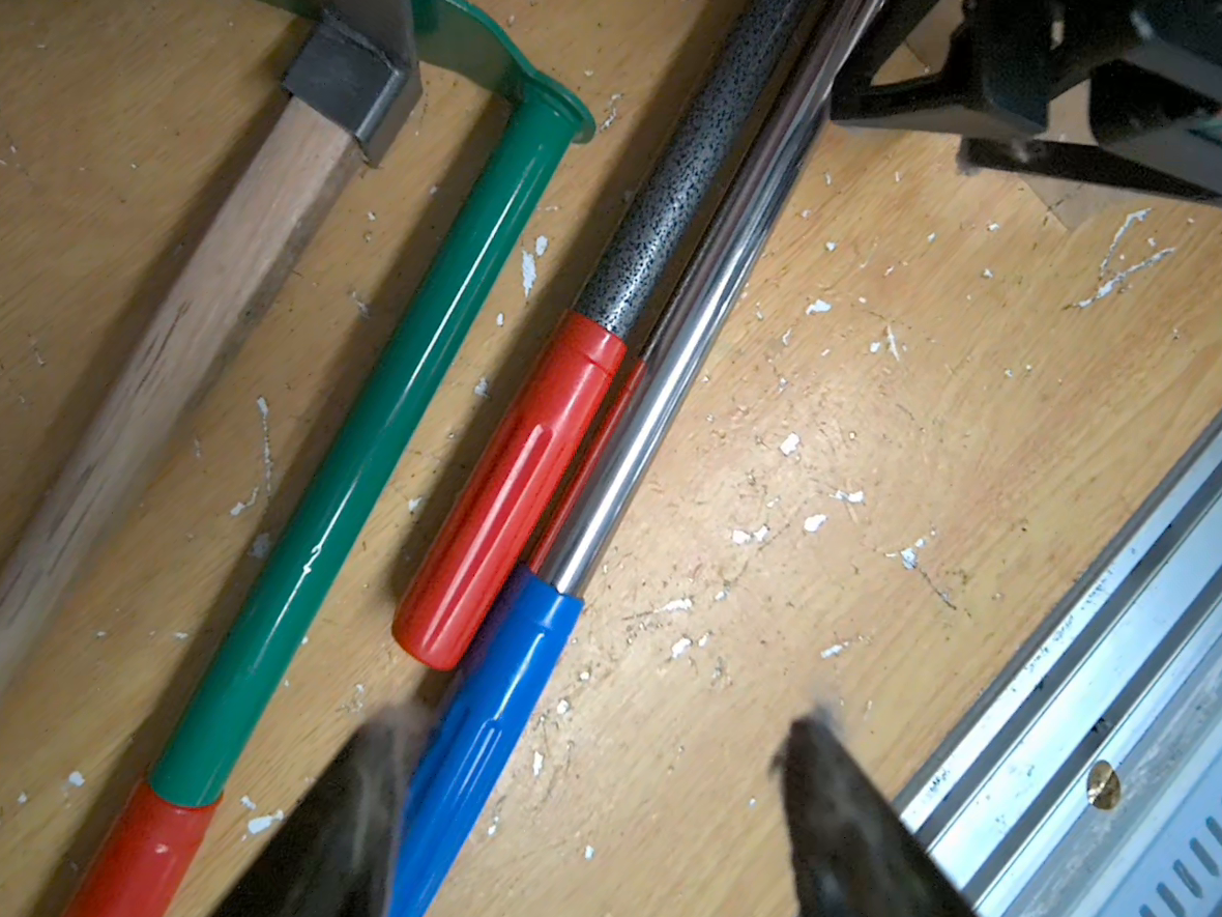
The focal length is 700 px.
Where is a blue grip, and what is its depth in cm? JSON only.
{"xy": [482, 743], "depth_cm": 21.6}
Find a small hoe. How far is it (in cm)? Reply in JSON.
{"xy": [730, 246], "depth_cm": 23.6}
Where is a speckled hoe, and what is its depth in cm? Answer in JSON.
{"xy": [722, 97], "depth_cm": 23.2}
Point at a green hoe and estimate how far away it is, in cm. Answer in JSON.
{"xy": [409, 398], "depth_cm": 21.8}
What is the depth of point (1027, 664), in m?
0.277
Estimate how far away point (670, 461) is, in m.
0.255
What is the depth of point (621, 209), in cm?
25.3
